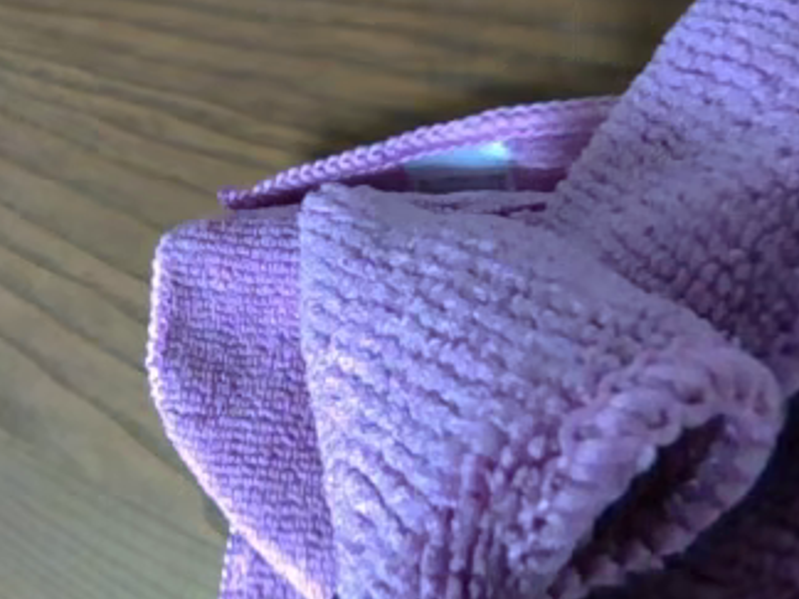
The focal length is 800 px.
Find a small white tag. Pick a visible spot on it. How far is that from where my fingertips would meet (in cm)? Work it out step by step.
Where the fingertips would meet: pixel (405, 598), depth ≈ 9.5 cm
Small white tag: pixel (472, 168), depth ≈ 13.6 cm
Ahead = object depth − fingertip depth = 13.6 − 9.5 = 4.1 cm
Right of the fingertips ≈ 1.1 cm
Down from the fingertips ≈ -5.8 cm
Straight-line distance = √(ahead² + right² + down²) = √(4.1² + 1.1² + (-5.8)²) = 7.2 cm
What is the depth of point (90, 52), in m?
0.196
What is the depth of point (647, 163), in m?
0.097
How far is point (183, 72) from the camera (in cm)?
18.0
